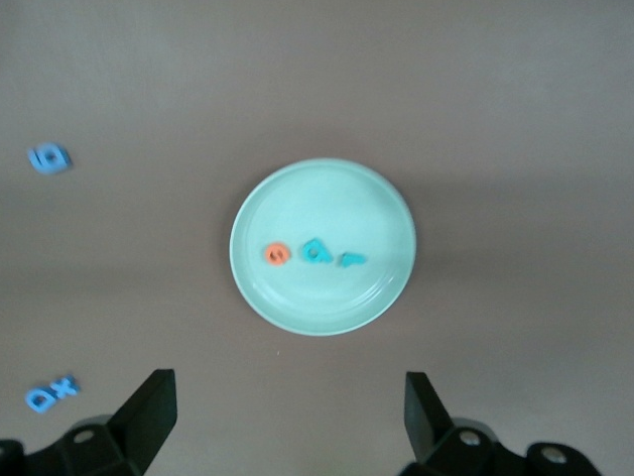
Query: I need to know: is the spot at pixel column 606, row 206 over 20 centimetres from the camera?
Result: yes
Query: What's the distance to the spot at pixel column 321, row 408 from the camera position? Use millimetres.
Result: 512 millimetres, roughly.
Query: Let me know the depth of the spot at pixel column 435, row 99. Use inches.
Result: It's roughly 15.8 inches from the lens.
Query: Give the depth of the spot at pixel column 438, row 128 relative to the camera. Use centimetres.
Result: The camera is 40.9 centimetres from the spot at pixel column 438, row 128.
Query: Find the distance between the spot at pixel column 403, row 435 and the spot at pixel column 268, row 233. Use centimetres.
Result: Roughly 34.1 centimetres in a straight line.
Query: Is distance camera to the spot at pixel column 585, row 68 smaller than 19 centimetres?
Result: no
